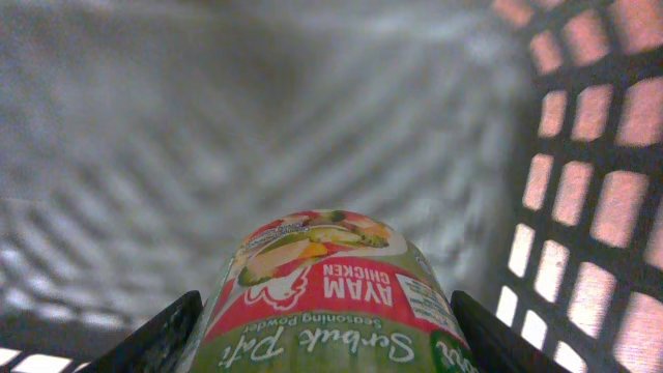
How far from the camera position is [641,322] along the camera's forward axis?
109 mm

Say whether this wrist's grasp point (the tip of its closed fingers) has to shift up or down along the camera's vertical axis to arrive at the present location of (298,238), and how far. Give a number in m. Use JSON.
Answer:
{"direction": "up", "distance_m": 0.022}

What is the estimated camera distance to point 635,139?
0.376 feet

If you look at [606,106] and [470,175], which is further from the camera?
[470,175]

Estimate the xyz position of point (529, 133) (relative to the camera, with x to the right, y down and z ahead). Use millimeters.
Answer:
(102, -27, 170)

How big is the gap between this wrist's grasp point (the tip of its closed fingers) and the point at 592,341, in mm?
106

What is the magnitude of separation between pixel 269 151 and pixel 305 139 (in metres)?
0.022

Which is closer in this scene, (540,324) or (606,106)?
(606,106)

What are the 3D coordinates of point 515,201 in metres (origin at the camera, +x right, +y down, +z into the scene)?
(0.100, 0.009, 0.178)

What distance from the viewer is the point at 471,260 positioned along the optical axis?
0.199 metres

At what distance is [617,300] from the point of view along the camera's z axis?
0.384 feet

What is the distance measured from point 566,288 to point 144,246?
23.1cm

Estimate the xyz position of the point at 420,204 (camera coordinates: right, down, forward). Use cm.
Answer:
(5.3, 1.1, 19.5)

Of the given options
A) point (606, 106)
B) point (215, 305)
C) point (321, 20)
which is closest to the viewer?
point (215, 305)

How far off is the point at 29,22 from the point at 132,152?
0.089 metres

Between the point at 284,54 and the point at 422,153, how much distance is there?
9.4 centimetres

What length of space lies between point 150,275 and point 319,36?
0.182 m

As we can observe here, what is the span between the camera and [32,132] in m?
0.204

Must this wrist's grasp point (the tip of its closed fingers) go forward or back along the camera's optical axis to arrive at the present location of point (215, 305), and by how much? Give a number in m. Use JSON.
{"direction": "back", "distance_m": 0.021}

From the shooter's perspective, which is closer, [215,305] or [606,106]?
[215,305]

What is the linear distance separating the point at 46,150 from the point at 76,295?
0.326 feet

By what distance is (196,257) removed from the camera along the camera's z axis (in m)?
0.214

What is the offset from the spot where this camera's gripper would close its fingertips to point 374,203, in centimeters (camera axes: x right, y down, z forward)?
(2.7, -2.4, 10.2)

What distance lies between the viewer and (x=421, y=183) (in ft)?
0.630

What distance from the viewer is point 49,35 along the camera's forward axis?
0.189 m

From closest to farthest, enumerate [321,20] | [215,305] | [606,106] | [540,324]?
1. [215,305]
2. [606,106]
3. [540,324]
4. [321,20]

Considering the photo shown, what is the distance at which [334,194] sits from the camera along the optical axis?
198 millimetres
